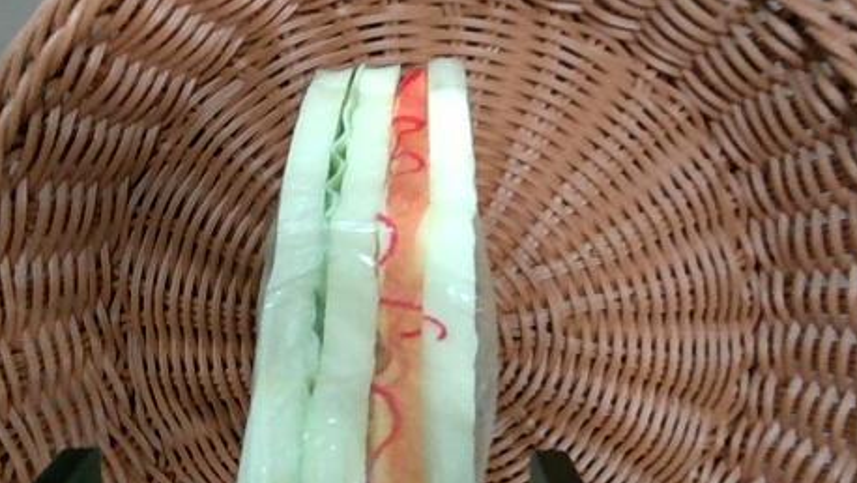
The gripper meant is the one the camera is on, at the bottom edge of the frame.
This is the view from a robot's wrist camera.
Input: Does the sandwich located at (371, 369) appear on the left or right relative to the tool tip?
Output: Right.
